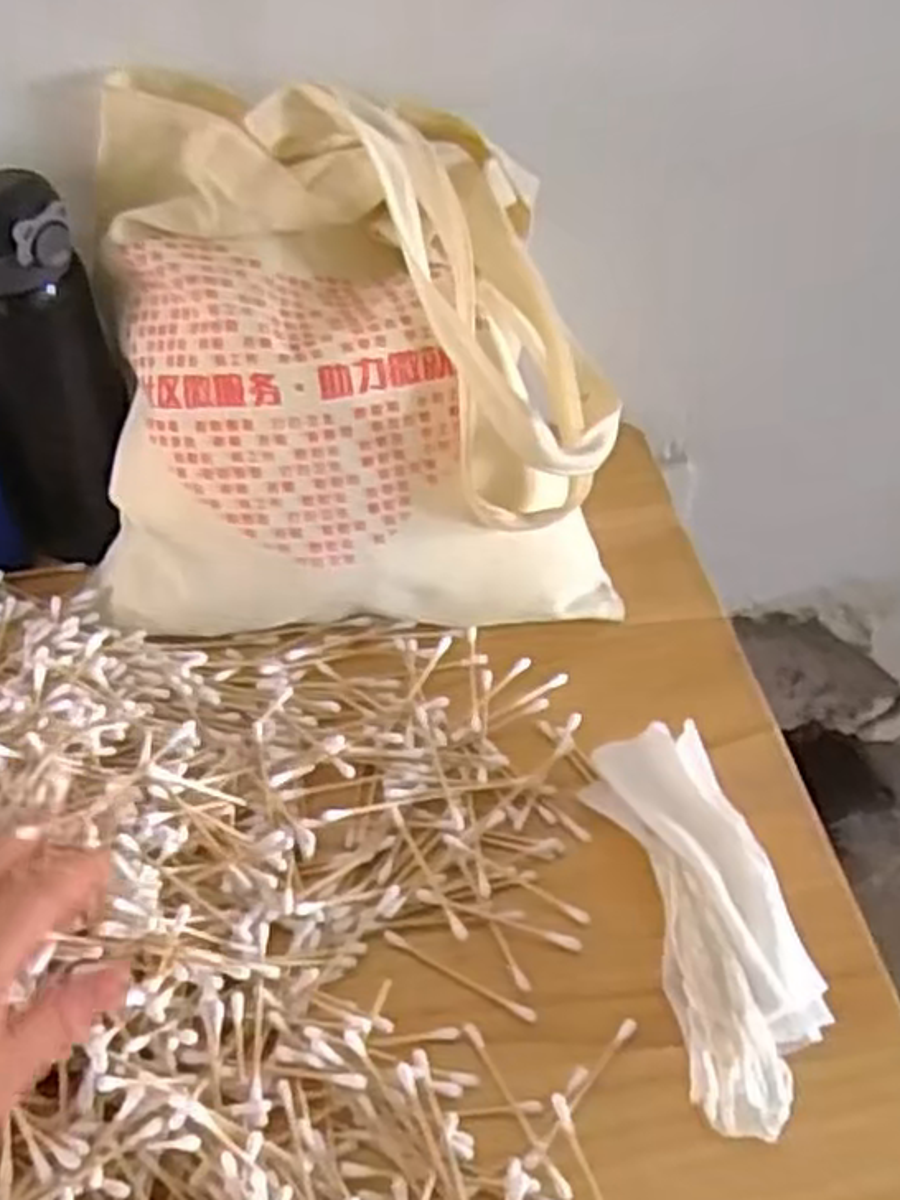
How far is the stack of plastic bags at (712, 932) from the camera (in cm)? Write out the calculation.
Edges: (635, 734), (781, 1135)
Actual size ≈ 18.0 cm
Size in pixels = √((781 − 635)² + (1135 − 734)²) = 427 px
Focal length ≈ 1140 px
Depth = focal length × actual size ÷ size in pixels = 1140 × 18.0 ÷ 427 = 48.1 cm
